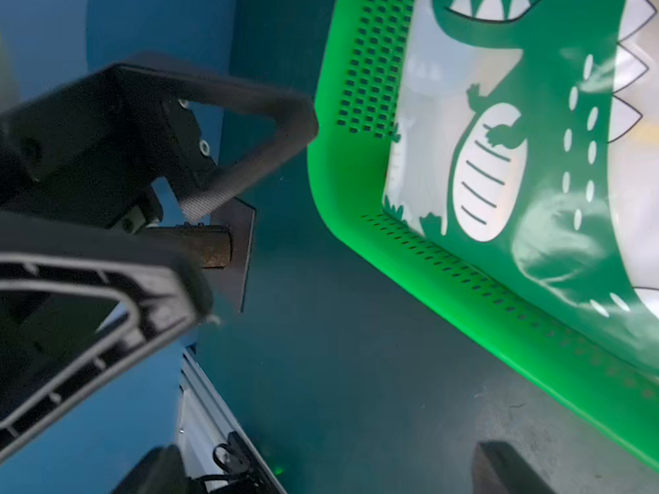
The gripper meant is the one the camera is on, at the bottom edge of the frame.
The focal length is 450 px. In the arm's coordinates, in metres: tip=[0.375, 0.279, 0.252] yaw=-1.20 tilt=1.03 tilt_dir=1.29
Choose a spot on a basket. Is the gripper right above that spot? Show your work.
Basket: pixel (543, 343)
Going straight down, the gripper lands at: (613, 381)
Gap right in the image ≈ -0.029 m
Gap up in the image ≈ 0.011 m
Image right, in the arm's axes = (cos(yaw), sin(yaw)) = (cos(-1.20), sin(-1.20)) = (0.362, -0.932)
Image up, in the arm's axes = (-sin(yaw), cos(yaw)) = (0.932, 0.362)
Move = gap right · image right + gap up · image up = -0.029 · (0.362, -0.932) + 0.011 · (0.932, 0.362) = (0.000, 0.031) m
New position = tip + move = (0.375, 0.279) + (0.000, 0.031) = (0.375, 0.310) m
Distance to move = √(0.000² + 0.031²) = 0.031 m
Lined up (within 0.02 m)? 0.031 ≥ 0.02, so no
